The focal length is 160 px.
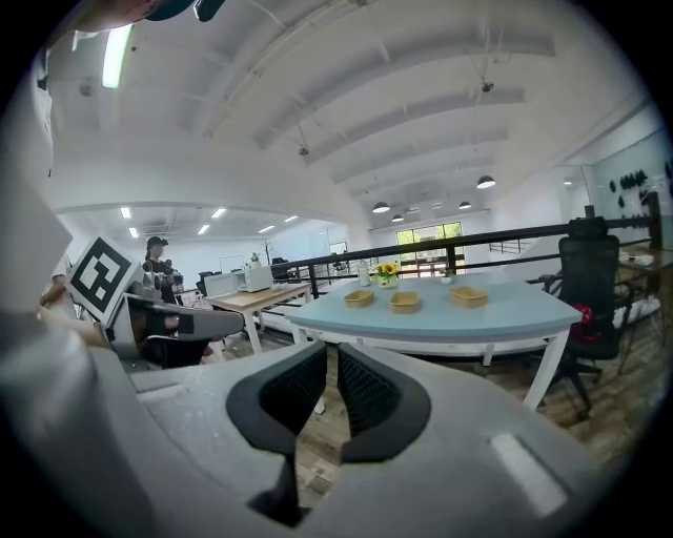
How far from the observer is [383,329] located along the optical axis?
1.721 ft

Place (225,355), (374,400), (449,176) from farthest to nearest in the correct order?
1. (449,176)
2. (225,355)
3. (374,400)

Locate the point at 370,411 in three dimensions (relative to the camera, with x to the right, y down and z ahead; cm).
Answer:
(2.0, 7.7, 6.6)

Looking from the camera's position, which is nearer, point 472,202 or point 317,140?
point 317,140

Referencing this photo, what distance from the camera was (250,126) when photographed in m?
2.221

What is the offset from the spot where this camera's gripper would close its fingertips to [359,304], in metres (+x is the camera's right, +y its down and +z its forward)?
(0.135, 0.128, 0.631)

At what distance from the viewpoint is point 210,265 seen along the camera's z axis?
201.88 inches

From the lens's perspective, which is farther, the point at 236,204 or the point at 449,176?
the point at 449,176

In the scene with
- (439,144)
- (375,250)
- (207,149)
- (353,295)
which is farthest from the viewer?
(439,144)

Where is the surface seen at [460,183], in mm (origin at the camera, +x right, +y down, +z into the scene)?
(4512, -2924, 4362)

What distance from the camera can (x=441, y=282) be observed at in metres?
0.895

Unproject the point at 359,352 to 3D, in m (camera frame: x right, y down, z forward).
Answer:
(0.016, 0.050, 0.086)

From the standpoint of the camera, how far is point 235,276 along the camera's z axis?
1.792m

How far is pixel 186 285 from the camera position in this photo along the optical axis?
14.169ft

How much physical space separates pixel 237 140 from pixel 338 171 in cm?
299.6

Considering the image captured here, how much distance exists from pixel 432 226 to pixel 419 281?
20.016ft

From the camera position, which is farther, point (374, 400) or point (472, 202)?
point (472, 202)

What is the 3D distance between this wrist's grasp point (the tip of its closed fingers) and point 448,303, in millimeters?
700

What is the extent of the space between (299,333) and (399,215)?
675.9 centimetres

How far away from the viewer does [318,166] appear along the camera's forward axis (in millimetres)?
4212

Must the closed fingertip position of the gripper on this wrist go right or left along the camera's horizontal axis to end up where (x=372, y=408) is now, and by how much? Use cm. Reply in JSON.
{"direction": "right", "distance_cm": 2.8}

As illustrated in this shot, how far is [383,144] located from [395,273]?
4061mm

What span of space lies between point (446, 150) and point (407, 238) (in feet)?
12.184

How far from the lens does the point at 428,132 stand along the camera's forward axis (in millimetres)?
2795

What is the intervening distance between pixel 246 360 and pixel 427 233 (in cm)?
719.0

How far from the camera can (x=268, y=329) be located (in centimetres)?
242.0

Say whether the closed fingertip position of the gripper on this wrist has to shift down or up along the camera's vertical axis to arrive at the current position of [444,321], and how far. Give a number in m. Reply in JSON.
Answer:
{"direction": "down", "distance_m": 0.133}
